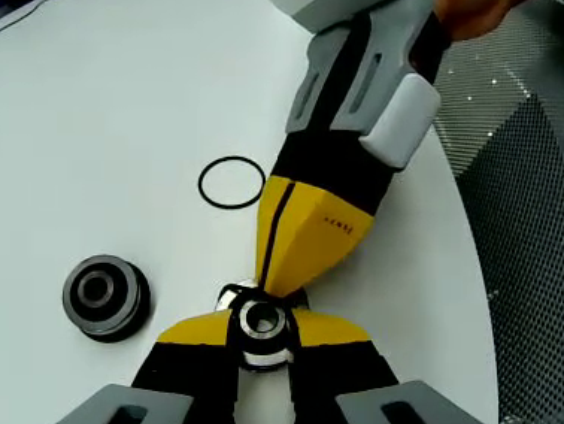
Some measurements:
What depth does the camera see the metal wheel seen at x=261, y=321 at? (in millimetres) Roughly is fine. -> The metal wheel seen at x=261, y=321 sits about 139mm away.
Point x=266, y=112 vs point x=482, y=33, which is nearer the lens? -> Point x=482, y=33 is the nearer one.
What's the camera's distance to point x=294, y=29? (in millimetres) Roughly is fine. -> 366mm or so.
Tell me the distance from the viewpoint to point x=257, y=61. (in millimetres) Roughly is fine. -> About 301mm from the camera.
